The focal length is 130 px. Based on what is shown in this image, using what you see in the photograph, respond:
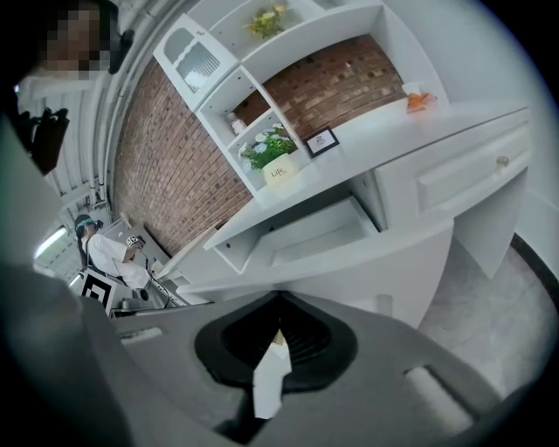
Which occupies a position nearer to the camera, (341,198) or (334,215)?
(334,215)

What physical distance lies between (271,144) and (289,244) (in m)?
0.333

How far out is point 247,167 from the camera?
397mm

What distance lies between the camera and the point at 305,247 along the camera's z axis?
0.405 m

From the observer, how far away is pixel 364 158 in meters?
0.169

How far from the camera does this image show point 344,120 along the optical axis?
591 mm

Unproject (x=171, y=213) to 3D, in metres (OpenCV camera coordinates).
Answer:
(-1.243, -0.117, 1.253)

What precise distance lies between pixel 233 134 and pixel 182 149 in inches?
24.37

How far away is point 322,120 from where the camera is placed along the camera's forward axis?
617mm

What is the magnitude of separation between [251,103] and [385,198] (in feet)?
2.905

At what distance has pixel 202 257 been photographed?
2.719 ft

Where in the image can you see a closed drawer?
[472, 179]

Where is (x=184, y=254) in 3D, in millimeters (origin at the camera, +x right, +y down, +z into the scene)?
(-619, 199, 731)

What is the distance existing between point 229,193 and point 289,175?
73.0 cm

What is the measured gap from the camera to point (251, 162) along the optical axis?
0.386 m

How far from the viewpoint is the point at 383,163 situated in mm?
139

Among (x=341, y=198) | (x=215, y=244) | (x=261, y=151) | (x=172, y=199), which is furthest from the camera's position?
(x=172, y=199)

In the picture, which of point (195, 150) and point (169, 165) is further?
point (169, 165)
